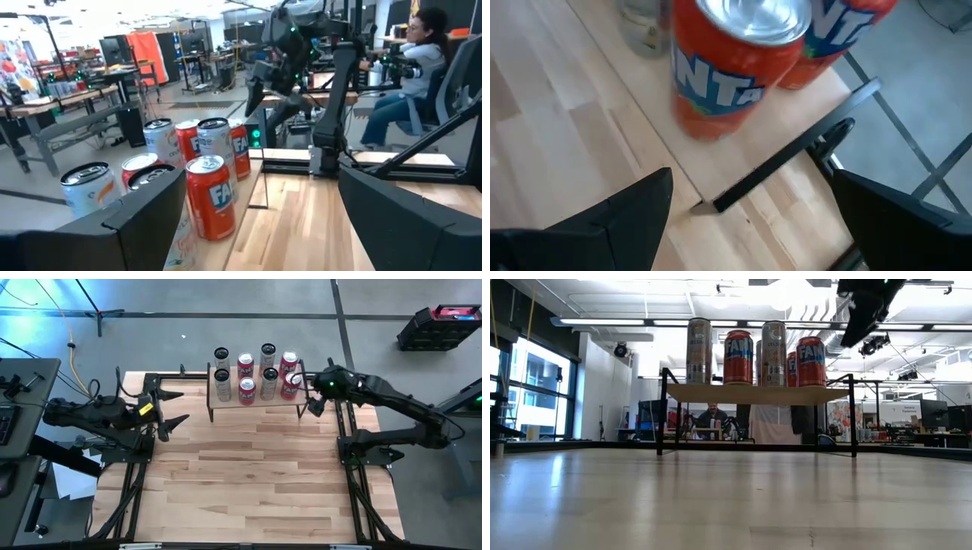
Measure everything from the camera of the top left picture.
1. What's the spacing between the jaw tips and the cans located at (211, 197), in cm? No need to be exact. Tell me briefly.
The cans located at (211, 197) lies roughly 24 centimetres from the fingertips.
